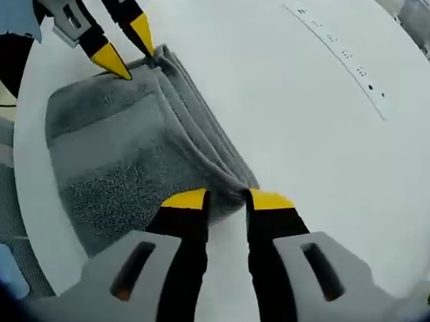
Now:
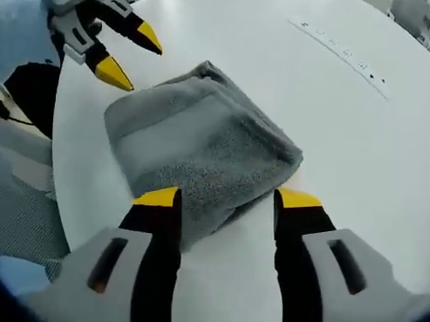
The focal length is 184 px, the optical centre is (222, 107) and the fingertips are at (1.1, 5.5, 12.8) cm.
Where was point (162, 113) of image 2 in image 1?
[96, 113]
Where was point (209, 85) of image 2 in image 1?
[154, 81]
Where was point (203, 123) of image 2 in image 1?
[133, 133]
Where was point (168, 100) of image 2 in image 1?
[104, 98]
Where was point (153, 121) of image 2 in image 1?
[86, 122]
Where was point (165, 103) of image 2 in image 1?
[100, 101]
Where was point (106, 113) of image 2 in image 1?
[48, 104]
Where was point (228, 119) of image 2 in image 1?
[159, 131]
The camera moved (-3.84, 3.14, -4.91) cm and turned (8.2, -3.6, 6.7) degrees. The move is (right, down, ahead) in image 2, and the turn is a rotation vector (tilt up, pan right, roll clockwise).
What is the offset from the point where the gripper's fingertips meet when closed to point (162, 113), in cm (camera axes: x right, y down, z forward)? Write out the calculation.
Same point in image 1: (96, 113)
Lens distortion: too large to triangulate
Depth: about 19.1 cm
Right of the camera: about -6.4 cm
Down from the camera: about 0.5 cm
From the fingertips = (right, down, depth) - fingertips = (-6.4, 0.5, 19.1) - (1.1, 5.5, 12.8) = (-7.5, -5.0, 6.3) cm
Between the fingers? no
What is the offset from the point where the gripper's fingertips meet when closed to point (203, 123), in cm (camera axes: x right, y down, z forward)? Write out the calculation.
Same point in image 1: (133, 133)
Lens distortion: too large to triangulate
Depth: about 18.1 cm
Right of the camera = (x - centre x) * depth / focal length = (203 - 222) * 18.1 / 184 = -1.9 cm
Down from the camera = (y - centre y) * depth / focal length = (123 - 107) * 18.1 / 184 = 1.6 cm
From the fingertips = (right, down, depth) - fingertips = (-1.9, 1.6, 18.1) - (1.1, 5.5, 12.8) = (-3.0, -3.9, 5.3) cm
Between the fingers? no
